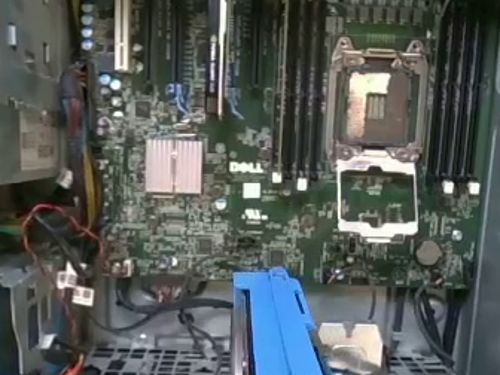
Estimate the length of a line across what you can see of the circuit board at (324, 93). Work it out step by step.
Actual size: about 31.4 cm
Endpoints: (93, 91), (489, 95)
Size in pixels = sqrt((489 - 93)^2 + (95 - 91)^2) = 396 px
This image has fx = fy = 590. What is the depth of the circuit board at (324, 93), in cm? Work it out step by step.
Depth = focal length * actual size / size in pixels = 590 * 31.4 / 396 = 46.8 cm
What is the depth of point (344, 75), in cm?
46.2
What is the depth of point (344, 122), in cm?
46.7
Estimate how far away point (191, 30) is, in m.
0.457
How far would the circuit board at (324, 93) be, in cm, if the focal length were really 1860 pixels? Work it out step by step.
Depth = focal length * actual size / size in pixels = 1860 * 31.4 / 396 = 147.5 cm
